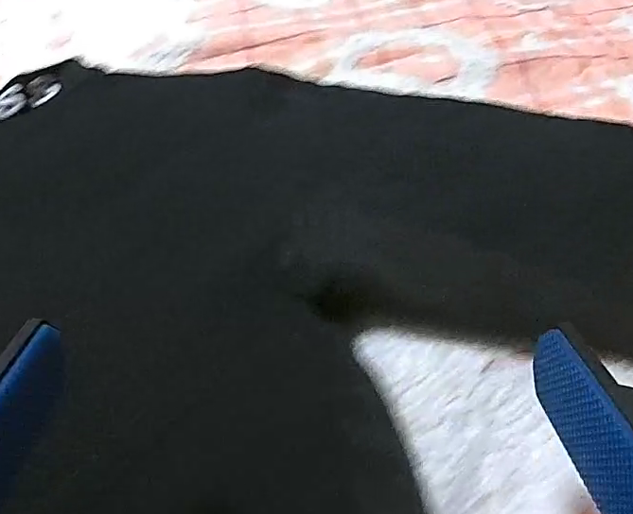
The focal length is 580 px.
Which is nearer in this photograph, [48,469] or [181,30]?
[48,469]

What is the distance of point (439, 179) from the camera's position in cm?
25.1

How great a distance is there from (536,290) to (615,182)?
0.262ft

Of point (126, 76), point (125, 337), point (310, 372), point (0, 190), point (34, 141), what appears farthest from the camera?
point (126, 76)

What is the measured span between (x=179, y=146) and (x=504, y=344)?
0.597 ft

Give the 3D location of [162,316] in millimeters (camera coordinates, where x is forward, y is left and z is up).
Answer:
(217, 59, -24)

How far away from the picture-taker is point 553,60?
1.047ft

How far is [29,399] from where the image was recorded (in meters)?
0.096

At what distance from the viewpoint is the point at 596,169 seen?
0.241m

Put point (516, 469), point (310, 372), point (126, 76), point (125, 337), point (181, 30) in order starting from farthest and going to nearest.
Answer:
point (181, 30)
point (126, 76)
point (125, 337)
point (310, 372)
point (516, 469)

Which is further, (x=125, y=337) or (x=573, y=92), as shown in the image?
(x=573, y=92)

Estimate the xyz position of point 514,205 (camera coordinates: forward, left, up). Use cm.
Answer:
(23.3, -8.3, 2.0)

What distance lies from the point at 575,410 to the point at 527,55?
286 millimetres

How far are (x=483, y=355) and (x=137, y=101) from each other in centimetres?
23.3

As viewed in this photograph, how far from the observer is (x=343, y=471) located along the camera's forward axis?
167 mm

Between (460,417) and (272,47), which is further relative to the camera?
(272,47)

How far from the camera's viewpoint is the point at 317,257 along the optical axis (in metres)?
0.204

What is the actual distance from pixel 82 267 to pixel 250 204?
0.078 meters

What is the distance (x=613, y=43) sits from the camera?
33.0cm

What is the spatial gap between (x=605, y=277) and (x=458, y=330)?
6.1 cm

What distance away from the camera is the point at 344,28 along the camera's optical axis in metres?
0.369

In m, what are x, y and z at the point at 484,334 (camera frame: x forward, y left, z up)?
(0.198, -0.059, -0.028)

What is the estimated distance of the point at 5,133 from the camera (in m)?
0.304
